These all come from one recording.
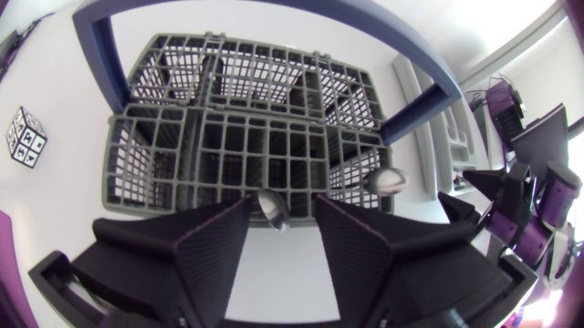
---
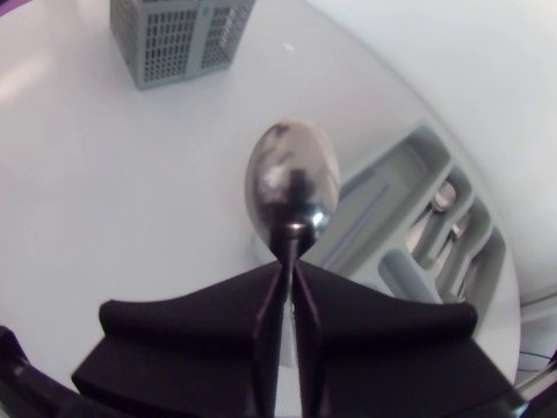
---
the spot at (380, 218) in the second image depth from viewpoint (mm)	316
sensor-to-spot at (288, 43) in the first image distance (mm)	338
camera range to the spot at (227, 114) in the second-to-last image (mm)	131
